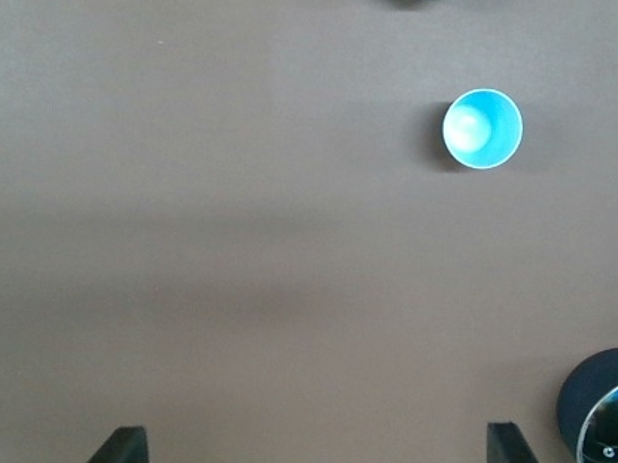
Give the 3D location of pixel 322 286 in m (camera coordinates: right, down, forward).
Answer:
(0.017, 0.064, 0.670)

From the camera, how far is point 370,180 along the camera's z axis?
2.109 feet

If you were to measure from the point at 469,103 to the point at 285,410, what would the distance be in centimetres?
41.7

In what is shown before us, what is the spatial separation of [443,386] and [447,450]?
0.278 ft

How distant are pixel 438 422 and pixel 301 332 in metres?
0.199

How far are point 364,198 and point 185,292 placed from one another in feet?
0.771

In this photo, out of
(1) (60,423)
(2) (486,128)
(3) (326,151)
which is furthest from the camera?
(1) (60,423)

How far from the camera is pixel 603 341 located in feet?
2.141

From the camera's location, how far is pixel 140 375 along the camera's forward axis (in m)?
0.711

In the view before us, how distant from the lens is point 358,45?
0.617 meters

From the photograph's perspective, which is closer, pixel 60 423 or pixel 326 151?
pixel 326 151

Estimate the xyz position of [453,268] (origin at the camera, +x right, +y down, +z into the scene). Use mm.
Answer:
(166, 43, 652)

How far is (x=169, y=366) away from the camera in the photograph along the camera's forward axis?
2.314 ft

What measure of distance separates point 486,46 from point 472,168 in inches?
5.22

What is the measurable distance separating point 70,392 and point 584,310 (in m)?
0.621

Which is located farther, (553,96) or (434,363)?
(434,363)

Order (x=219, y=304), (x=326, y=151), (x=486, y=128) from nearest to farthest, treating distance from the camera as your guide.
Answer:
(x=486, y=128) → (x=326, y=151) → (x=219, y=304)

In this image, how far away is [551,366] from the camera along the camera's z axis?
0.664m

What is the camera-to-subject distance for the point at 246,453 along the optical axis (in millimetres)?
718

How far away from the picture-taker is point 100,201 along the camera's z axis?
0.674 meters

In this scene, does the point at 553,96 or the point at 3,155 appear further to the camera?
the point at 3,155

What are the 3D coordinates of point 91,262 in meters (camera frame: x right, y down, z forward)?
(-0.250, 0.036, 0.689)

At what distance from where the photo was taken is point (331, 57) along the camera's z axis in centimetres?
62.2
